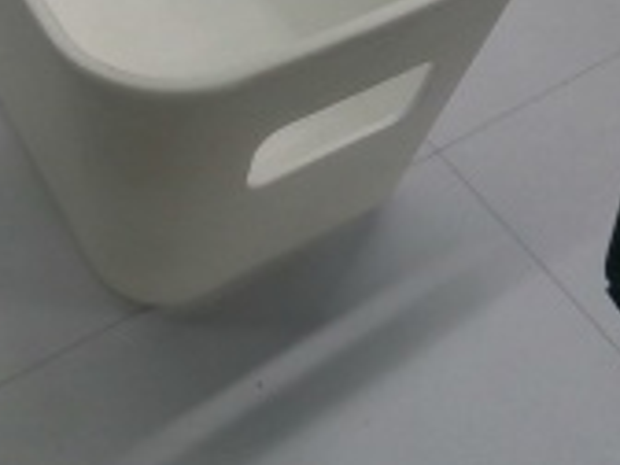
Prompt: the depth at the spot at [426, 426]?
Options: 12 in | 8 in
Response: 8 in

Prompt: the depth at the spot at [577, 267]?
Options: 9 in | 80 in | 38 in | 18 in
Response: 9 in

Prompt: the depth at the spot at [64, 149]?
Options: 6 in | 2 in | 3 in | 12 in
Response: 6 in

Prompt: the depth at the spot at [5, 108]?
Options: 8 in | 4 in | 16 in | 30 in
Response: 8 in

